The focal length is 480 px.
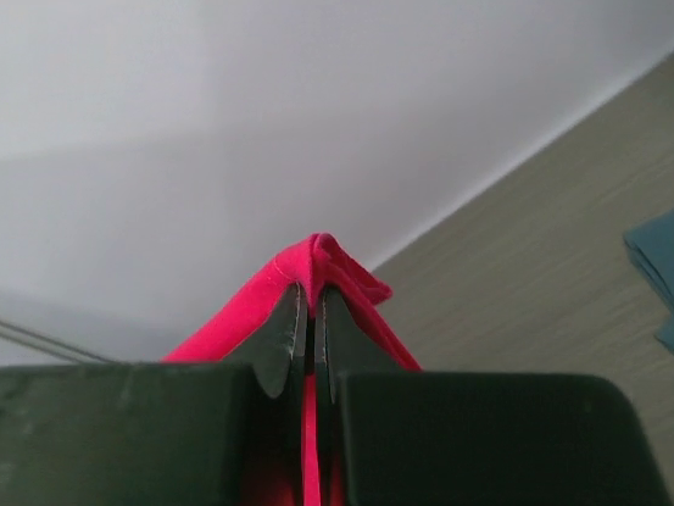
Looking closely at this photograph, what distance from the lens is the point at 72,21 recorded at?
553 millimetres

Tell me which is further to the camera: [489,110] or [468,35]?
[489,110]

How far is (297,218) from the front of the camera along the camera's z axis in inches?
31.55

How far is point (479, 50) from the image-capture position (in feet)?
2.040

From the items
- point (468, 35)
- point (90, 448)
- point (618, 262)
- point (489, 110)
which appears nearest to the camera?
point (90, 448)

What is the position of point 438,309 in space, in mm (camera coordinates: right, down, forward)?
(150, 83, 717)

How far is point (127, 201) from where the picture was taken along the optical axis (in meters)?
0.750

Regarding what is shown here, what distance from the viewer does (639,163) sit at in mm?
587

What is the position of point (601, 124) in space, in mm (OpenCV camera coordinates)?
(359, -174, 649)

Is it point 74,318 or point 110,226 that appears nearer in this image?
point 110,226

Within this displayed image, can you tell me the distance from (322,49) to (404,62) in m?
0.110

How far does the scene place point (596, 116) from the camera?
0.663 m

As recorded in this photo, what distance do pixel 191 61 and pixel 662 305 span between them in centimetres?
61.2

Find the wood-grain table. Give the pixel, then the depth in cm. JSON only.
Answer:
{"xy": [540, 263], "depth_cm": 62.5}

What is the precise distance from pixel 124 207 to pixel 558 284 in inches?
25.48

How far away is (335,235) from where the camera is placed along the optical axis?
835 millimetres

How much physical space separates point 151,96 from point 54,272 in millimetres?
422

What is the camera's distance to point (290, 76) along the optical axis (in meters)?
0.624
